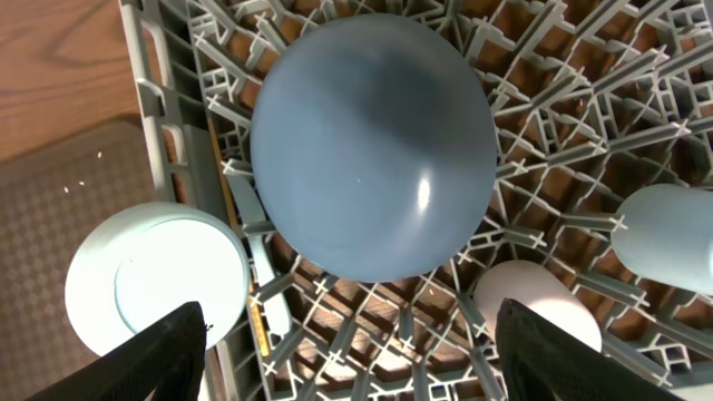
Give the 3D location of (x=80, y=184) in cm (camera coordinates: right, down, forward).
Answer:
(-30.4, -1.6, 40.0)

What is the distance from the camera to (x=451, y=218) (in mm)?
222

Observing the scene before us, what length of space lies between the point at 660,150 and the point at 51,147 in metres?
0.61

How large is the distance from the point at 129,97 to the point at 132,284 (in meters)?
0.27

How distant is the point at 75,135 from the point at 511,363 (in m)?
0.48

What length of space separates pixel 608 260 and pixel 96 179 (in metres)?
0.52

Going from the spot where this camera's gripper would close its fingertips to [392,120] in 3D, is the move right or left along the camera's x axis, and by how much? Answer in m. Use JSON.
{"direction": "right", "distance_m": 0.023}

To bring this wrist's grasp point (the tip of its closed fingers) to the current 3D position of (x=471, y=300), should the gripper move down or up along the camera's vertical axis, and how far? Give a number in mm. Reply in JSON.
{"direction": "down", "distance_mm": 54}

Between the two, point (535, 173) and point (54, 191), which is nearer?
point (535, 173)

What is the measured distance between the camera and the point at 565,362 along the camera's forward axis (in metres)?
0.07

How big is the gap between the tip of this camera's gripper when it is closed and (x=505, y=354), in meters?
0.04

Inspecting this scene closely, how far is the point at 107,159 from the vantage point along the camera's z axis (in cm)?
39.6

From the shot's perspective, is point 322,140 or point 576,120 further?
point 576,120

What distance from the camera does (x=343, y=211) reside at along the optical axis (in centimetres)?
23.7

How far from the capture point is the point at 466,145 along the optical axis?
21.1 cm

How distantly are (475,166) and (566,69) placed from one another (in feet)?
0.59

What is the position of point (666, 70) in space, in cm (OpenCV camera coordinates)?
(26.2, -10.7, 29.9)

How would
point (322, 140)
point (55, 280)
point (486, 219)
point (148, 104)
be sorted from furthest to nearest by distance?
point (55, 280) > point (486, 219) > point (148, 104) > point (322, 140)

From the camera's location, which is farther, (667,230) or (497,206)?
(497,206)

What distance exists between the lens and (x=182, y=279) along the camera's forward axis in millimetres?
238

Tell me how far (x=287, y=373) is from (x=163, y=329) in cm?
31.5

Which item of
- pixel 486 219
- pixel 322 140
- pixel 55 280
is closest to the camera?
pixel 322 140

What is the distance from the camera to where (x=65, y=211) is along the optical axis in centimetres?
40.2

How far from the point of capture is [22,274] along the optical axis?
408mm

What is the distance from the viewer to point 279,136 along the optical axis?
252 mm

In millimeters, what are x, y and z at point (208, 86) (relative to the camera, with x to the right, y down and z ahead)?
(-150, -117, 376)

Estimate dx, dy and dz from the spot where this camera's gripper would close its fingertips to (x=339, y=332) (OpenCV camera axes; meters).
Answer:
(-0.012, 0.087, 0.235)
